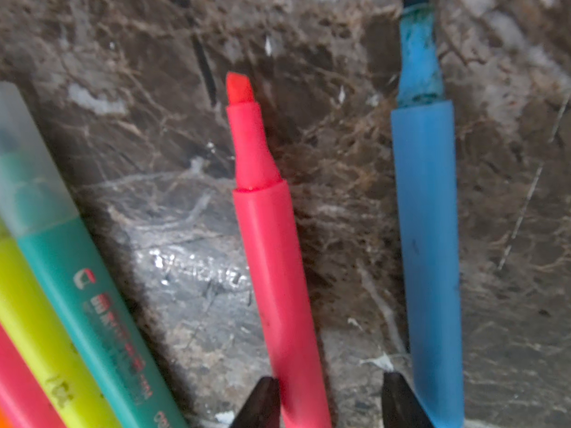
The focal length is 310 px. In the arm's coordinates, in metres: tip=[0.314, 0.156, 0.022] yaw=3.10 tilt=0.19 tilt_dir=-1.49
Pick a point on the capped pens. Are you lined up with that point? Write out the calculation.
Capped pens: pixel (8, 294)
Going straight down, the gripper lands at: (332, 361)
Offset right in the picture ≈ -0.090 m
Offset up in the picture ≈ 0.031 m
Picture right, in the arm's axes = (cos(yaw), sin(yaw)) = (cos(3.10), sin(3.10)) = (-0.999, 0.042)
Picture up, in the arm's axes = (-sin(yaw), cos(yaw)) = (-0.042, -0.999)
Move = offset right × picture right + offset up × picture up = -0.090 × (-0.999, 0.042) + 0.031 × (-0.042, -0.999) = (0.089, -0.035) m
New position = tip + move = (0.314, 0.156) + (0.089, -0.035) = (0.403, 0.121) m
Distance to move = √(0.089² + (-0.035)²) = 0.096 m
Lined up (within 0.02 m)? 0.096 ≥ 0.02, so no
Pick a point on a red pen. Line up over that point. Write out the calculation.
Red pen: pixel (282, 275)
Going straight down, the gripper lands at: (332, 361)
Offset right in the picture ≈ -0.013 m
Offset up in the picture ≈ 0.038 m
Picture right, in the arm's axes = (cos(yaw), sin(yaw)) = (cos(3.10), sin(3.10)) = (-0.999, 0.042)
Picture up, in the arm's axes = (-sin(yaw), cos(yaw)) = (-0.042, -0.999)
Move = offset right × picture right + offset up × picture up = -0.013 × (-0.999, 0.042) + 0.038 × (-0.042, -0.999) = (0.011, -0.039) m
New position = tip + move = (0.314, 0.156) + (0.011, -0.039) = (0.325, 0.117) m
Distance to move = √(0.011² + (-0.039)²) = 0.041 m
Lined up before moving (within 0.02 m)? 0.041 ≥ 0.02, so no
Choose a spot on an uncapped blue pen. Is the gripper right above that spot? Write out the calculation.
Uncapped blue pen: pixel (428, 252)
Going straight down, the gripper lands at: (332, 361)
Offset right in the picture ≈ 0.026 m
Offset up in the picture ≈ 0.044 m
Picture right, in the arm's axes = (cos(yaw), sin(yaw)) = (cos(3.10), sin(3.10)) = (-0.999, 0.042)
Picture up, in the arm's axes = (-sin(yaw), cos(yaw)) = (-0.042, -0.999)
Move = offset right × picture right + offset up × picture up = 0.026 × (-0.999, 0.042) + 0.044 × (-0.042, -0.999) = (-0.028, -0.043) m
New position = tip + move = (0.314, 0.156) + (-0.028, -0.043) = (0.286, 0.113) m
Distance to move = √((-0.028)² + (-0.043)²) = 0.051 m
Lined up (within 0.02 m)? 0.051 ≥ 0.02, so no
